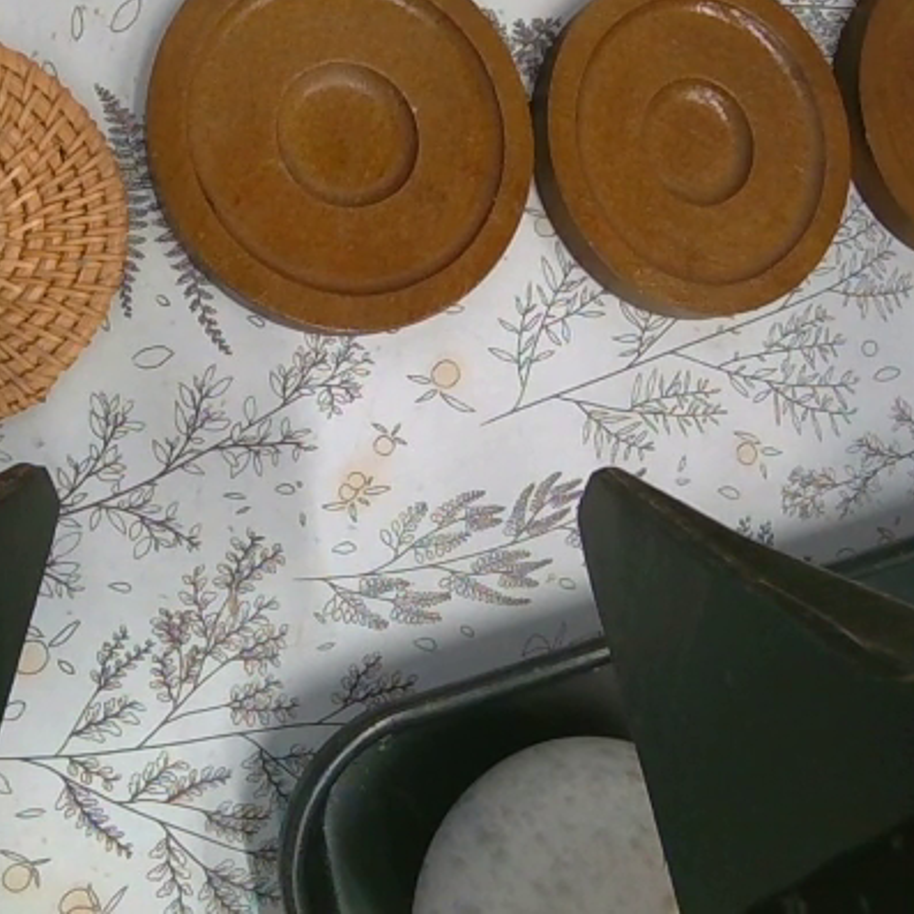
### What is the remaining forward travel for the fingers to reach the brown coasters at pixel (344,132)?
A. 13cm
B. 26cm
A. 13cm

